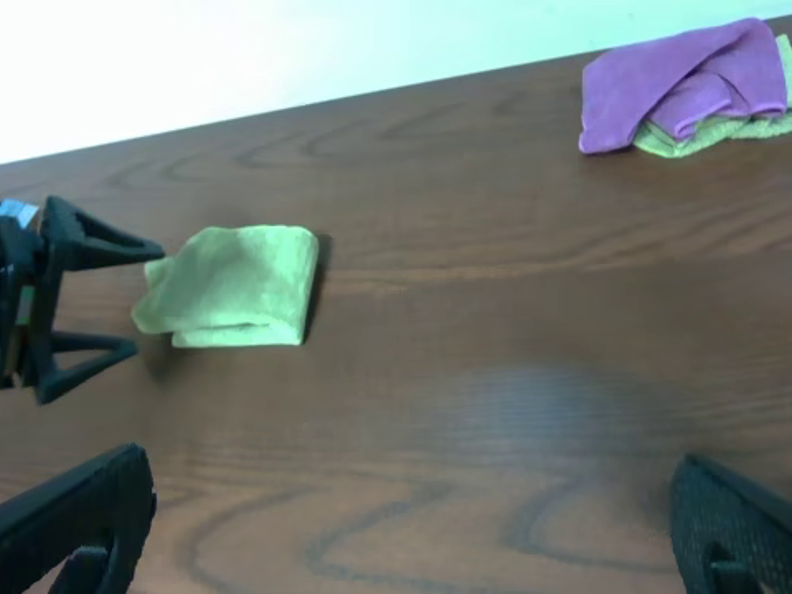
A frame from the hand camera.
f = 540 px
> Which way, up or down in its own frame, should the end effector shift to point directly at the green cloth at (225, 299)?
It's down in the gripper's frame.
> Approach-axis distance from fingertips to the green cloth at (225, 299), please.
14 in or so.
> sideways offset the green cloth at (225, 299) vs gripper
Should be 6 in left.
